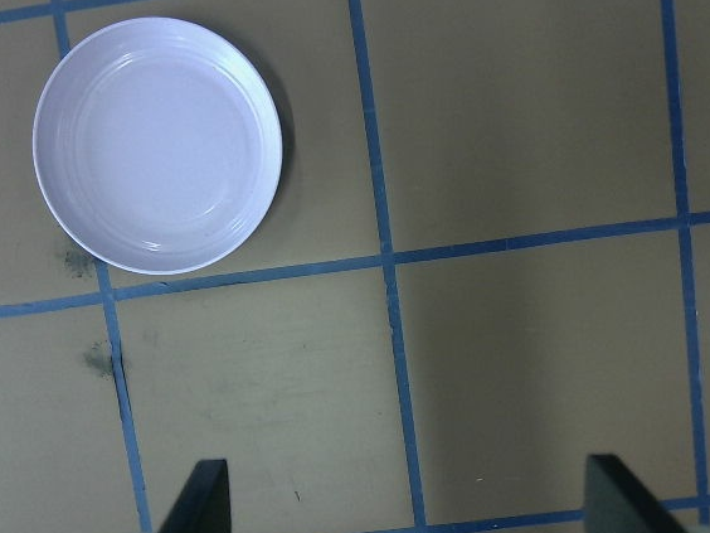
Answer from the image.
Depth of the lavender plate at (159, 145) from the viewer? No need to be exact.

I'd estimate 0.48 metres.

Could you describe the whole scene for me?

A pale, slightly lavender round dish sits at the upper left of a tan surface. Blue lines divide the surface into a grid, and there are a few dark smudges on the left side. Two dark gripper tips poke in along the bottom edge.

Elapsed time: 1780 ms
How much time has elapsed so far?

The elapsed time is 1780 ms.

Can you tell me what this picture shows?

It shows a round, pale plate or shallow dish on a tan surface marked with a grid of blue lines, with dark gripper tips at the bottom edge.

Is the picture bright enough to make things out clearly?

Yes, the lighting is bright enough to see everything clearly, with soft shadows.

